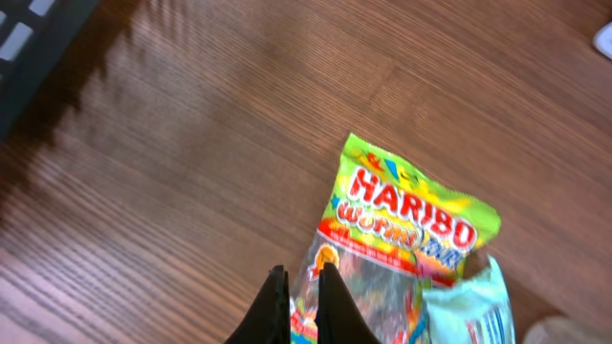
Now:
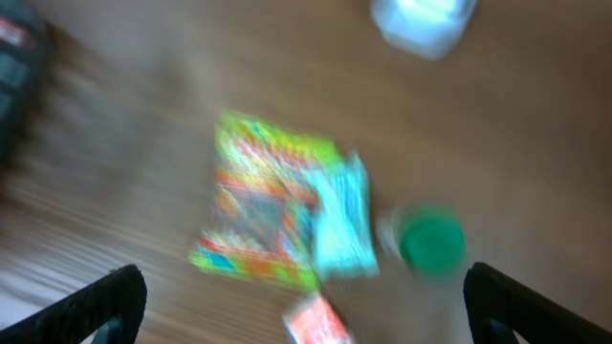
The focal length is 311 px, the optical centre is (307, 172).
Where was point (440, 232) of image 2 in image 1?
out of view
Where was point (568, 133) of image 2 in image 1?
out of view
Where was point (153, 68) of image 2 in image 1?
[267, 45]
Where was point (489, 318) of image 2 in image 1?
on the gripper
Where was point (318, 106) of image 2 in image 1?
[487, 153]
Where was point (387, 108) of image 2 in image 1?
[583, 177]
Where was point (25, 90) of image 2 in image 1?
[87, 41]
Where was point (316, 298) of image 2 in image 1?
out of view
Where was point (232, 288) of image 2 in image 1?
out of view
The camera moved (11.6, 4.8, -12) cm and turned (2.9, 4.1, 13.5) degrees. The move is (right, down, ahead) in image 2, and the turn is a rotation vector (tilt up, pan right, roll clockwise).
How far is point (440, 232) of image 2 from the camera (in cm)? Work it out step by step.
Same point in image 1: out of view, so can't triangulate
Depth by eye ~ 31.6 cm
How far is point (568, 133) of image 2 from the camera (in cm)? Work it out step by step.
Same point in image 1: out of view, so can't triangulate
Depth by eye ~ 43.9 cm
